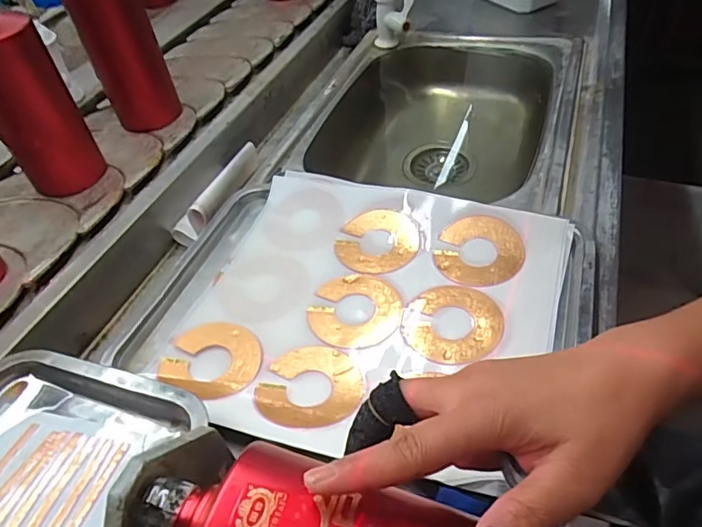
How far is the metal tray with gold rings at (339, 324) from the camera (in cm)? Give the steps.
Edge pixels: (175, 271), (556, 345)
Real span ≈ 34.3 cm
Apparent span = √((556 − 175)² + (345 − 271)²) = 388 px
Focal length ≈ 530 px
Depth = focal length × real span ÷ apparent span = 530 × 34.3 ÷ 388 = 46.9 cm
